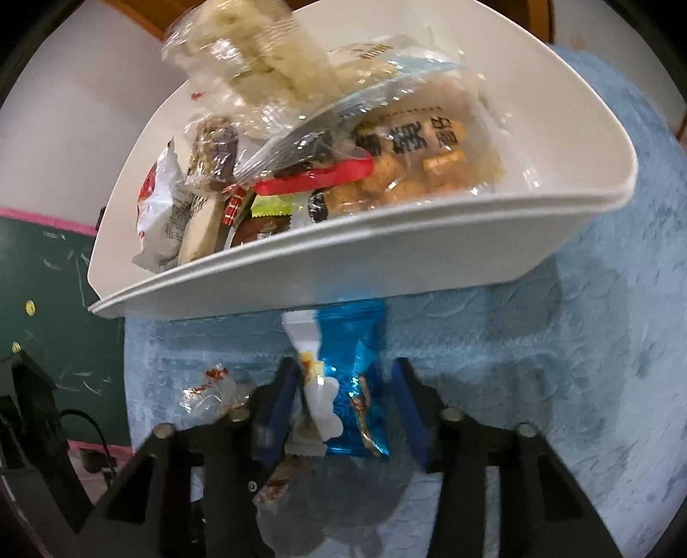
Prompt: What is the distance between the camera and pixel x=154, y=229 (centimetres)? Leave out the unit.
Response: 14.7

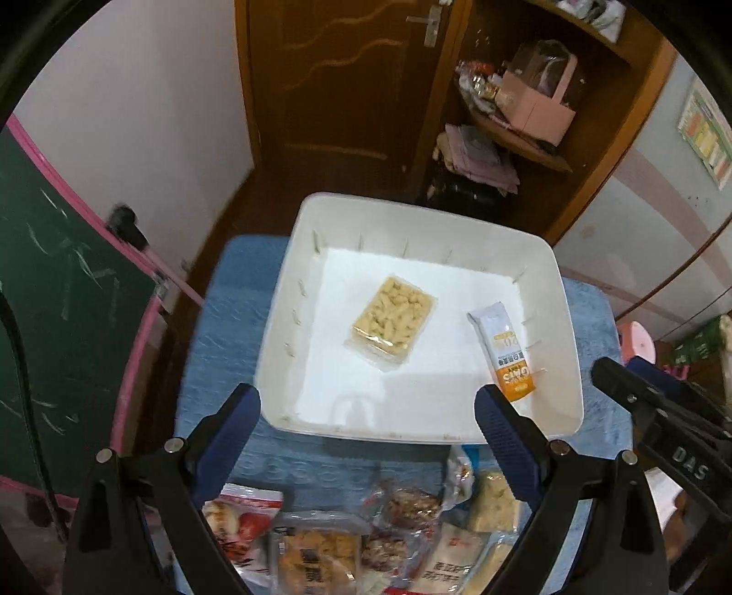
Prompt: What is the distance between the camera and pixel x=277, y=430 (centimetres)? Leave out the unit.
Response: 26.2

